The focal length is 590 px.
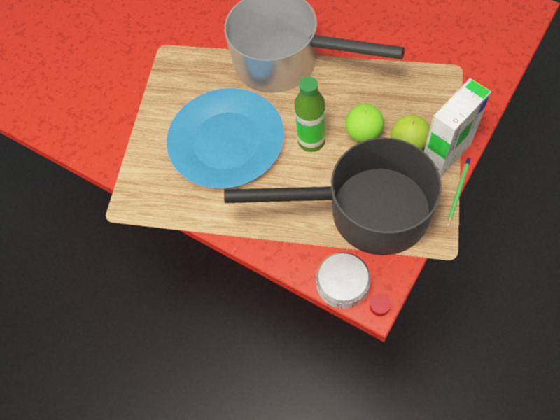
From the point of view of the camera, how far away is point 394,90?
3.637 ft

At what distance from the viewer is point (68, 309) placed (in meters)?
1.934

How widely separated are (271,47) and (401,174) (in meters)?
0.378

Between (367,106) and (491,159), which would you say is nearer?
(367,106)

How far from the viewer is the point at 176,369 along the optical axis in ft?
5.964

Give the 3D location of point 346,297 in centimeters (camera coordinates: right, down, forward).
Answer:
(10.2, 13.4, 90.1)

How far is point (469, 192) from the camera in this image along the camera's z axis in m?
2.010

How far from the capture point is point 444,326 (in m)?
1.813

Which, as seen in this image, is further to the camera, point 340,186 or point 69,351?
point 69,351

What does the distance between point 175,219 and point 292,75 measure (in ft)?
1.123

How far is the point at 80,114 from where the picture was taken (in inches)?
44.95

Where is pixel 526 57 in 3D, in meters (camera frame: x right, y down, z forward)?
(0.468, -0.289, 1.120)

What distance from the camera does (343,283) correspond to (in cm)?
91.2

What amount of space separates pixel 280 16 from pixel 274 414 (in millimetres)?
1139

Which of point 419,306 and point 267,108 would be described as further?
point 419,306

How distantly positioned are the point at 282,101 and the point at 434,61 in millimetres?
303

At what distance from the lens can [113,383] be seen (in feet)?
5.950
